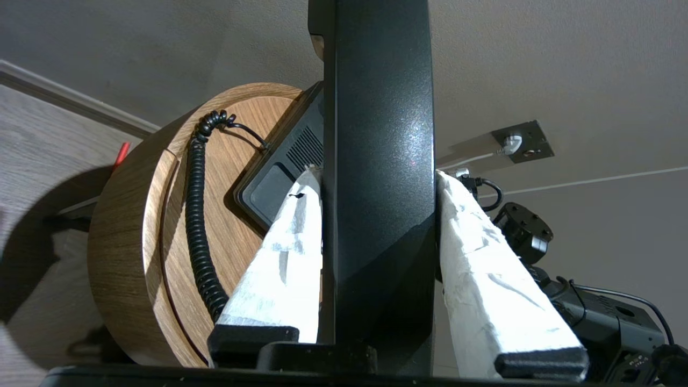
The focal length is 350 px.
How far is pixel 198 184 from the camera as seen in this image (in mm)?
332

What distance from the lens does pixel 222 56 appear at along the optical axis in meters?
0.535

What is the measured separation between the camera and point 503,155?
81.6cm

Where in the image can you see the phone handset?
(379, 160)

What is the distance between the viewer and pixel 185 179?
1.125 ft

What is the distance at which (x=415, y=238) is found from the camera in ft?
0.331

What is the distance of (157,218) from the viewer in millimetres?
315

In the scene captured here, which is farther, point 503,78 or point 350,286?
point 503,78

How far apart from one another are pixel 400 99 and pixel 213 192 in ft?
0.984

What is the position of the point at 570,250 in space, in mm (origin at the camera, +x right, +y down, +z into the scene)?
(526, 124, 831)

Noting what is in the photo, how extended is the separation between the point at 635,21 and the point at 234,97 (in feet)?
1.704

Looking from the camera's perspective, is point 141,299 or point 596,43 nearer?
point 141,299

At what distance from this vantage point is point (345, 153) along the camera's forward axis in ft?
0.329

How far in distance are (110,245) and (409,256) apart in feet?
1.128

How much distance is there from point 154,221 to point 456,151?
2.239 ft

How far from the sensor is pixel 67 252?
0.734 m

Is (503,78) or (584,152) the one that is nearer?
(503,78)

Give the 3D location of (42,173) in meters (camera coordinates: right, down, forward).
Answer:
(-0.611, -0.047, 0.710)
